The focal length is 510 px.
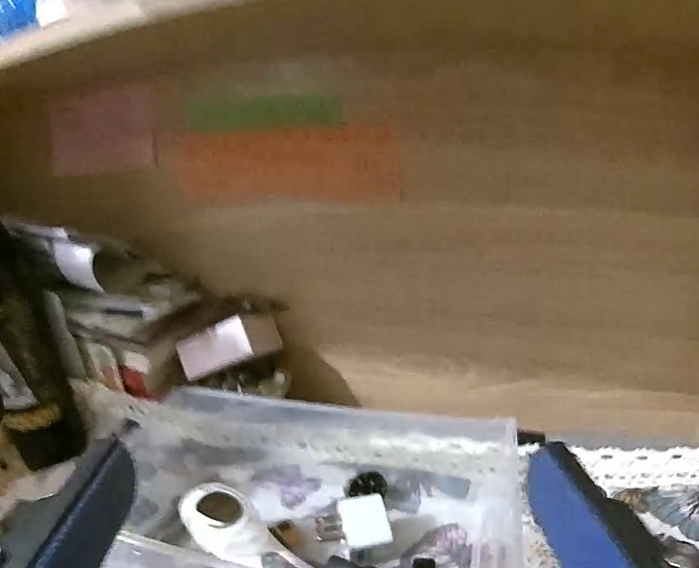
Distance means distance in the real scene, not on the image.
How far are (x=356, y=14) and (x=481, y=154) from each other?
7.03 inches

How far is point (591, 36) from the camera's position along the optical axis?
0.288 metres

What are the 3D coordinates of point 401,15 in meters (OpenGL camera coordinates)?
(0.030, 0.149, -0.254)

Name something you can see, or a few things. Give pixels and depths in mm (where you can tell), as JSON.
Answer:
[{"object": "box", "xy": [474, 450]}, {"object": "white cube", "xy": [366, 521], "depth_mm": 298}]

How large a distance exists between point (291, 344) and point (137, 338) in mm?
151

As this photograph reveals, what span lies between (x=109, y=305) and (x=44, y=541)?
0.381 meters

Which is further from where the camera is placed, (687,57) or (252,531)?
(687,57)

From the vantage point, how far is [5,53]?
227mm

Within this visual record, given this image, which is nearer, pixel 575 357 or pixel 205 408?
pixel 205 408

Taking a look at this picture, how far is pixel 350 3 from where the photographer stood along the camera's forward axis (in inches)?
8.72

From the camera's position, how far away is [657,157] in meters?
0.350

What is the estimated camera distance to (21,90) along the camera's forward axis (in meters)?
0.392

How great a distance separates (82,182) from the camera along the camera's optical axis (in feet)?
1.620

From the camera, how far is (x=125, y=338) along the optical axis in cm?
40.1

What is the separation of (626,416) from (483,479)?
168 mm

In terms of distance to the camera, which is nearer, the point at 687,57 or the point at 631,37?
the point at 631,37

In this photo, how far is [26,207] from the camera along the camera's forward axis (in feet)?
1.717

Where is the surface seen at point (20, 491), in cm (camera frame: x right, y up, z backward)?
(-28.1, -17.4, -34.4)
